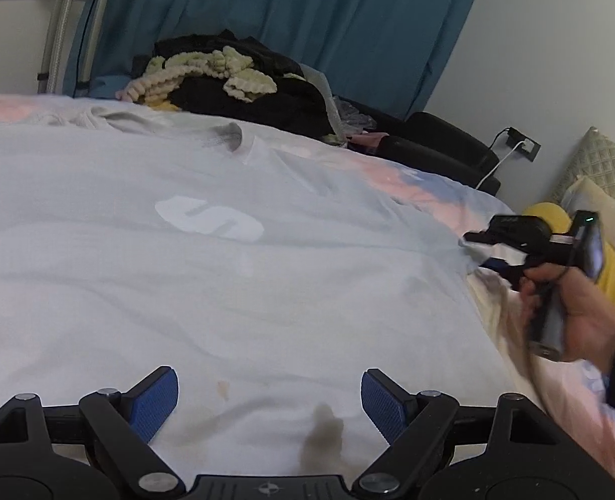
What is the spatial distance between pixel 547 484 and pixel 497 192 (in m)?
1.74

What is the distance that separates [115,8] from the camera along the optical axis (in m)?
1.04

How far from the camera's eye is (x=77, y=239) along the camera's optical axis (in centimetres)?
21.4

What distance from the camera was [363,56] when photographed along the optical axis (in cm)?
162.4

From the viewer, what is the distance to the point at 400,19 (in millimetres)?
1558

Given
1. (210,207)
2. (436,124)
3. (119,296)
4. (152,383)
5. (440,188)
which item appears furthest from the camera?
(436,124)

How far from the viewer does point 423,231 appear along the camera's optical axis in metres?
0.46

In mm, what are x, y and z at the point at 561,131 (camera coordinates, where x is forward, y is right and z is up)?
(1248, 1066, 514)

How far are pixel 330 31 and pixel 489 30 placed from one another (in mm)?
844

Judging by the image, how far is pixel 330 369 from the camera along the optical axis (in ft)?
0.72

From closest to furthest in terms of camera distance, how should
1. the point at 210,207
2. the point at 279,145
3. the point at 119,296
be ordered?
the point at 119,296 < the point at 210,207 < the point at 279,145

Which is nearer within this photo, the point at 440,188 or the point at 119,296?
the point at 119,296

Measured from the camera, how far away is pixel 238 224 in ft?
1.04

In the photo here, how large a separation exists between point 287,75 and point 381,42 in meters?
0.69

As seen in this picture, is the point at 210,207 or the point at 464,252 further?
the point at 464,252

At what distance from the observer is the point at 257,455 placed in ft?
0.51

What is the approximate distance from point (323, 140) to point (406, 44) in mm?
890

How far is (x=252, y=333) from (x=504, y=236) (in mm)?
358

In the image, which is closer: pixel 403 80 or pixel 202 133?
pixel 202 133

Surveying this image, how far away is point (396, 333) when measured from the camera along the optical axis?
281mm

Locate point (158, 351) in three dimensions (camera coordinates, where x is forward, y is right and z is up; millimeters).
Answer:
(172, -74, -50)

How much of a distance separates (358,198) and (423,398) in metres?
0.36

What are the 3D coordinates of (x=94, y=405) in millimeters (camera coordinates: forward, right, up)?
(83, -57, -41)
